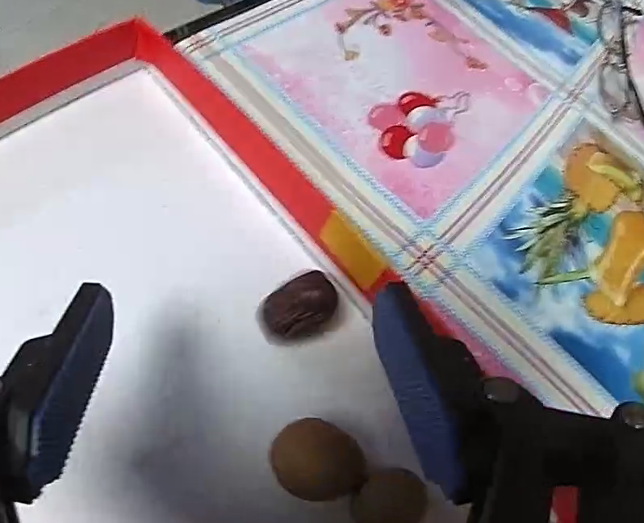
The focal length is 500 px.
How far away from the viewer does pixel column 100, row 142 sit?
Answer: I'd say 0.175 meters.
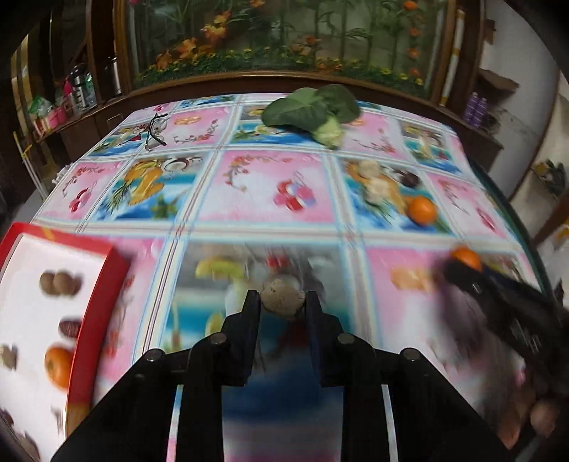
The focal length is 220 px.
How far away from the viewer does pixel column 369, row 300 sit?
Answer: I'd say 0.138 meters.
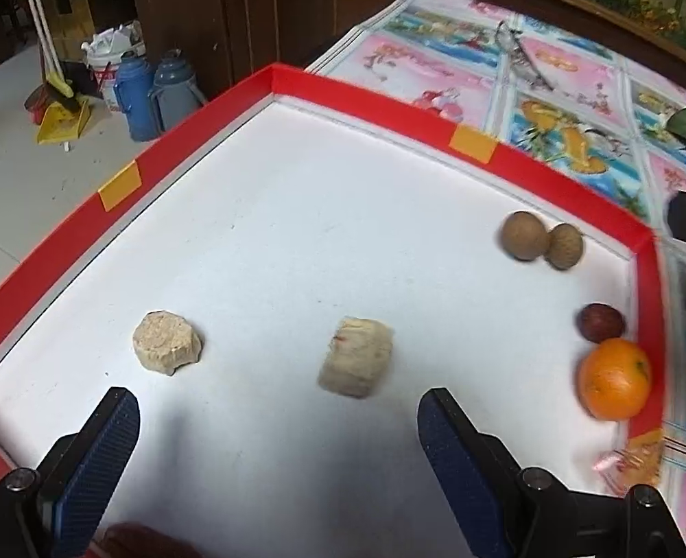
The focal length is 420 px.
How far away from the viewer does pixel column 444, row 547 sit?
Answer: I'd say 0.117 meters.
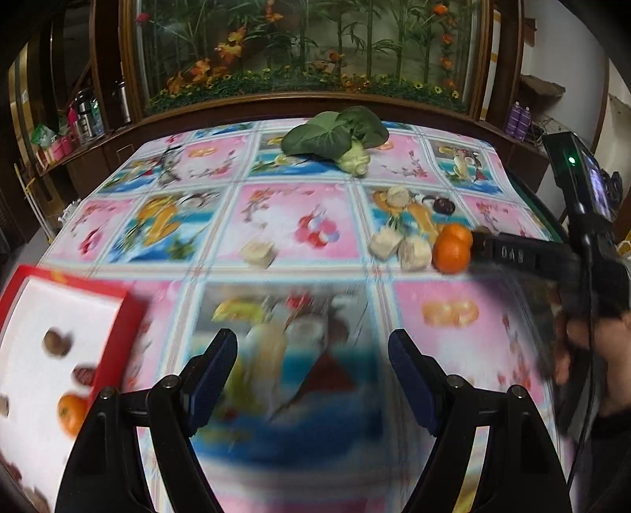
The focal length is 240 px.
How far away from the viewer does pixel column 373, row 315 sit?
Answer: I'd say 0.156 meters.
